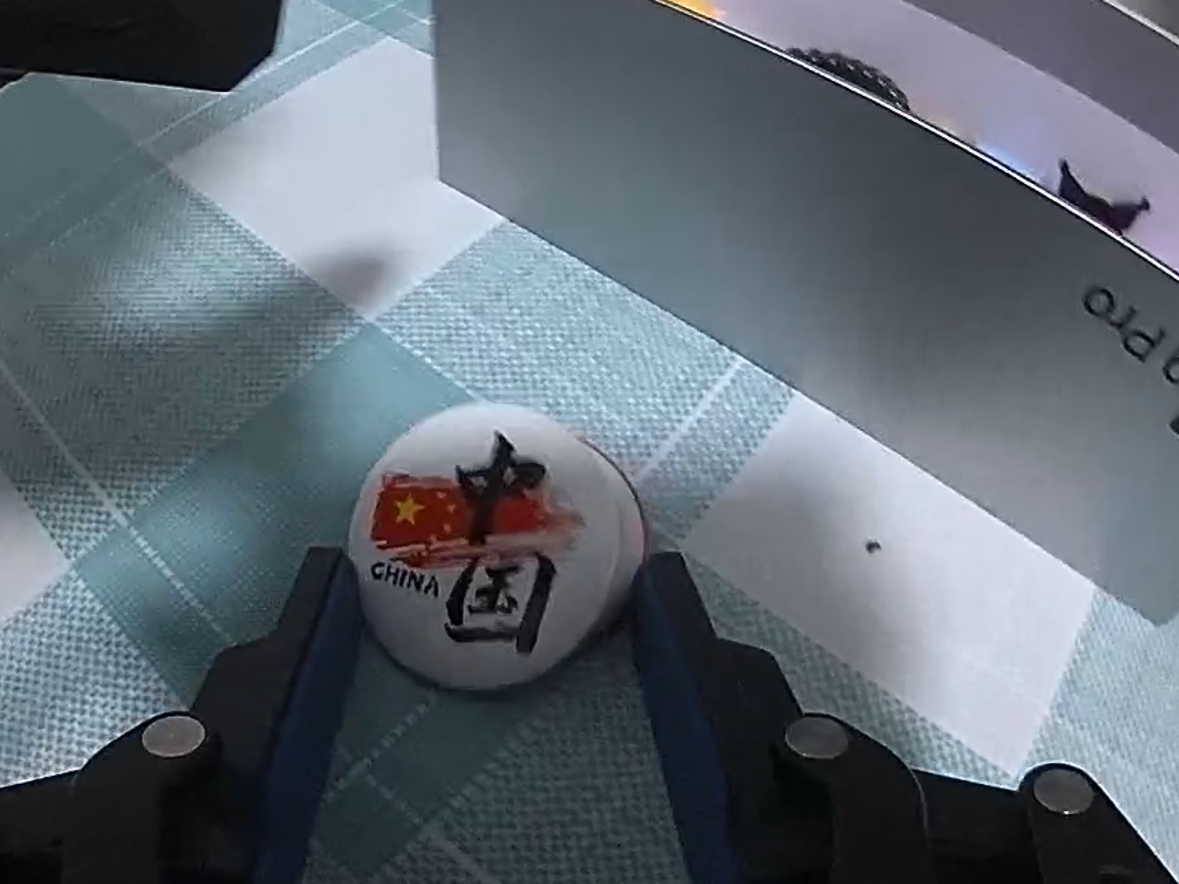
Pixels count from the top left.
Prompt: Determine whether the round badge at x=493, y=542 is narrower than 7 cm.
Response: yes

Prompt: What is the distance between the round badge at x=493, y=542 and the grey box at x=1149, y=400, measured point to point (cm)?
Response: It comes to 10.0 cm.

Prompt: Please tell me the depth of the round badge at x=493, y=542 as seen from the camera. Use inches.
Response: Roughly 4.5 in.

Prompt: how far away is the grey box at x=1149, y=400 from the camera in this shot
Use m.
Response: The grey box at x=1149, y=400 sits about 0.098 m away.

